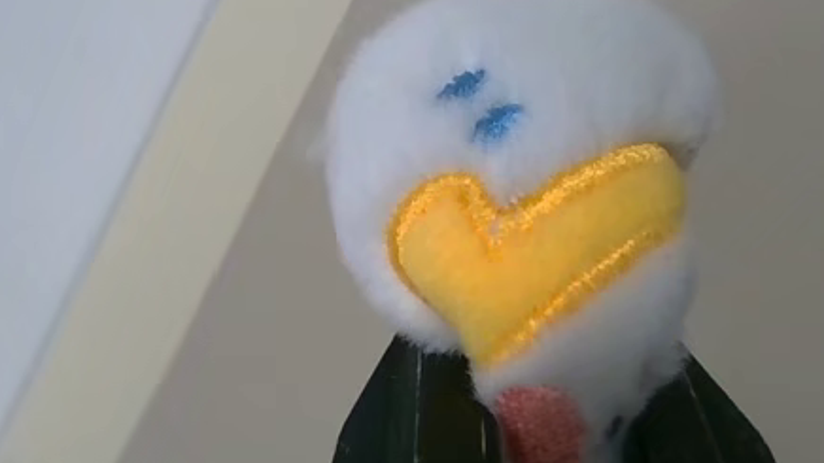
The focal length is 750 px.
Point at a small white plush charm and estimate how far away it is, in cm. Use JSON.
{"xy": [518, 129], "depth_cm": 6.5}
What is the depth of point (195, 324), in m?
0.323
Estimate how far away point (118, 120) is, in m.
0.454
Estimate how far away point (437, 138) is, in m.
0.067
